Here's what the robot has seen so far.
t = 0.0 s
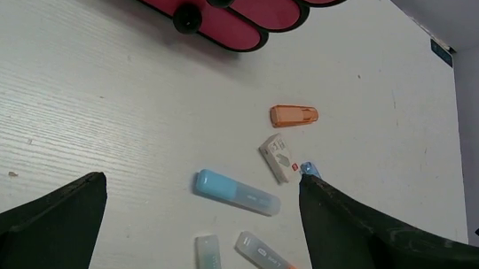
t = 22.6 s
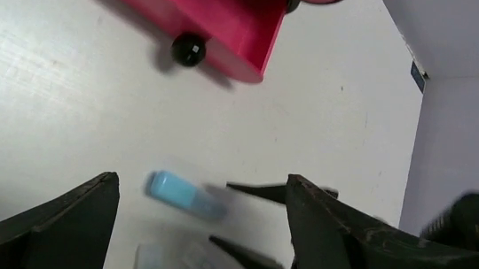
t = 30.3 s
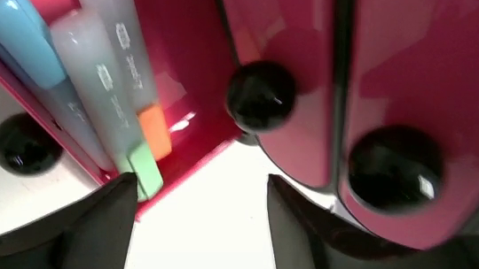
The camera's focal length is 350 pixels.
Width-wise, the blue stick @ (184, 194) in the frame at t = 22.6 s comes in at 2.4 cm.
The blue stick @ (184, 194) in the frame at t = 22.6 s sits 32.7 cm from the camera.
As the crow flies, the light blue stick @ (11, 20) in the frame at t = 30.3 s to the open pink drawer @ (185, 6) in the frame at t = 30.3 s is 9.7 cm.
